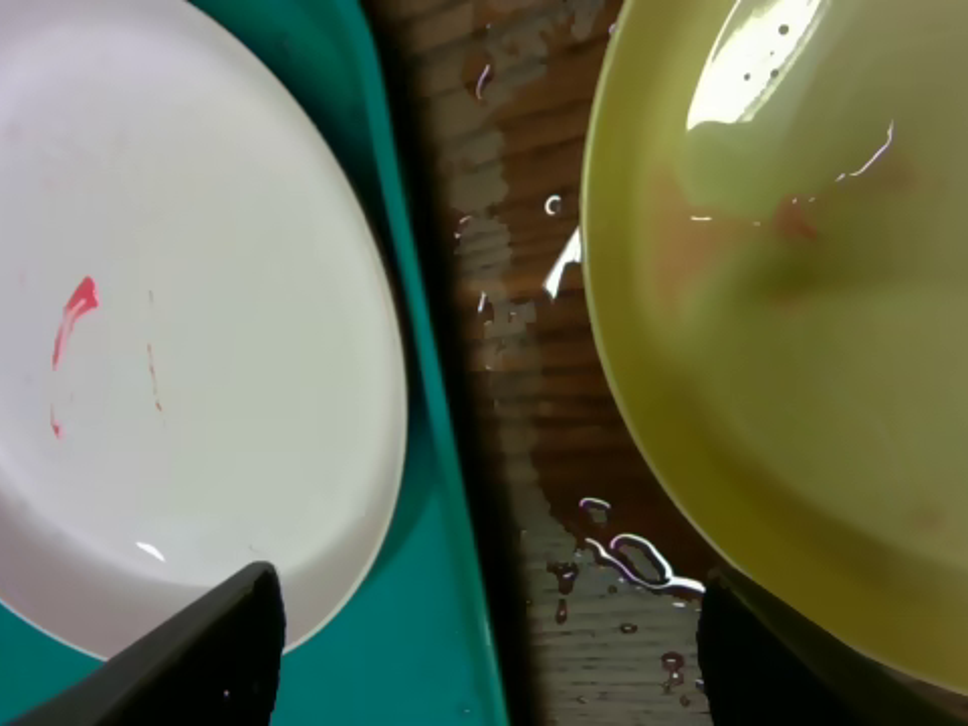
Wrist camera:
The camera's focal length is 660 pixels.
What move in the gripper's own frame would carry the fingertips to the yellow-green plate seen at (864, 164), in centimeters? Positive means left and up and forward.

[-7.3, 5.3, 6.1]

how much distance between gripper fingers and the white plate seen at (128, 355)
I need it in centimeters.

14.2

